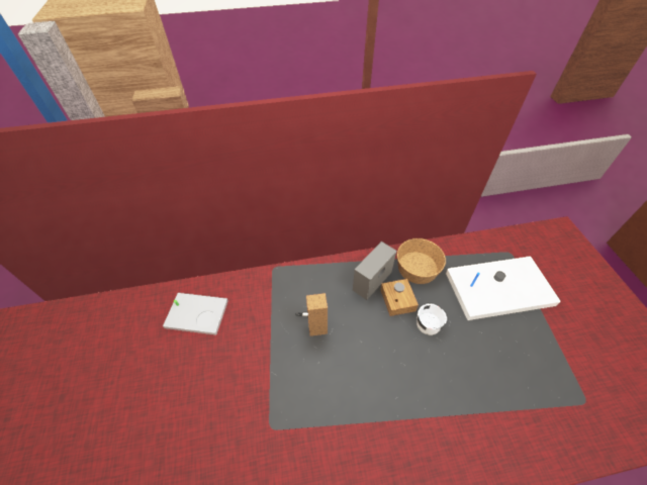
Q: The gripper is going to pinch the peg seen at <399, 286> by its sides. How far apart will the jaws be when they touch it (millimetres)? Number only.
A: 23
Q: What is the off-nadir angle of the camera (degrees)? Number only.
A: 39
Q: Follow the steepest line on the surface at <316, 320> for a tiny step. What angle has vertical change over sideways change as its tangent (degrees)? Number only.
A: 90
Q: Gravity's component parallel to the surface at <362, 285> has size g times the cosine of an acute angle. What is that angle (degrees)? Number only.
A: 0
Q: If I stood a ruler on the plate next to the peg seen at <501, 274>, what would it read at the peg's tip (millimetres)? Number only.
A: 15
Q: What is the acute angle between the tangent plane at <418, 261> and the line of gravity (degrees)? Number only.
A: 90
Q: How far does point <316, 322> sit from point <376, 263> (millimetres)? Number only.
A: 184
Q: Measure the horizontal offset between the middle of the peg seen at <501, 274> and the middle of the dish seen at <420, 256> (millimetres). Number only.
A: 182
